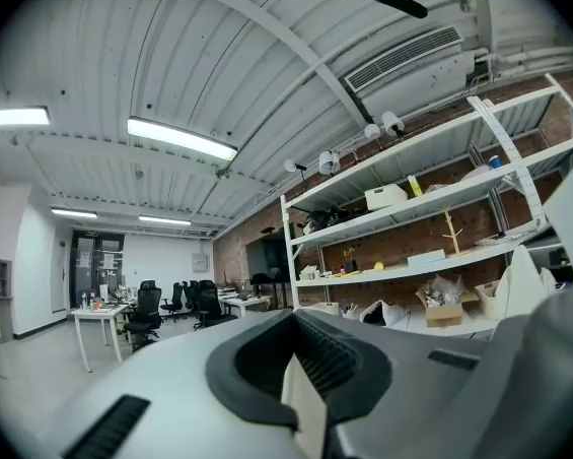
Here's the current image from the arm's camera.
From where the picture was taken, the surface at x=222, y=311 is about 2.63 metres away.
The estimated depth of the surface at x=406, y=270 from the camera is 0.79 metres.
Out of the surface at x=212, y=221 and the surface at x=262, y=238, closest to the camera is the surface at x=262, y=238.
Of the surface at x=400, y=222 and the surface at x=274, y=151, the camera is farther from the surface at x=274, y=151.
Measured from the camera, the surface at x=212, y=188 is 2.80 metres away.
